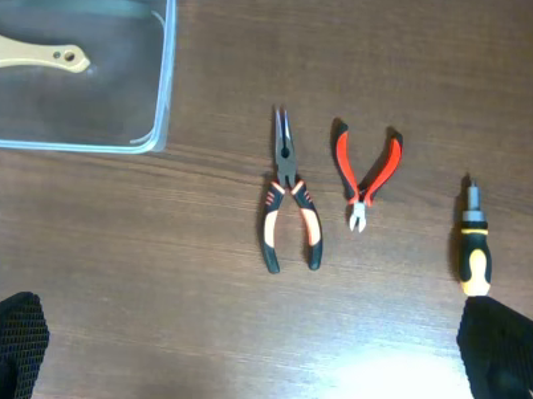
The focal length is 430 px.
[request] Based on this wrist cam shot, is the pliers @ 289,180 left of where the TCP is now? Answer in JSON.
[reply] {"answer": false}
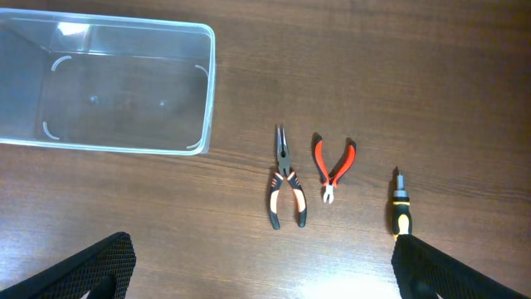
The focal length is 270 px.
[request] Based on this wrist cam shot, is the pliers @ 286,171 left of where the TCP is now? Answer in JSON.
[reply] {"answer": false}
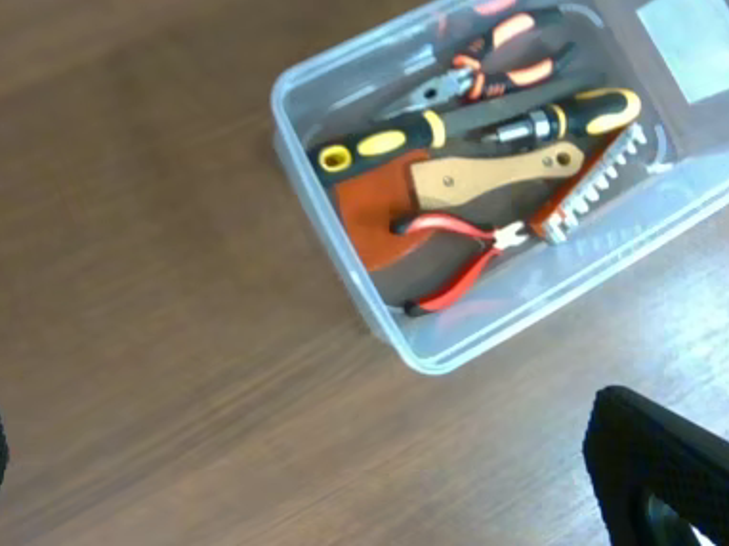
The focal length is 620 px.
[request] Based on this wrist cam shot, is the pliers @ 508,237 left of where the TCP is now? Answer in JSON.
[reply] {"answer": false}
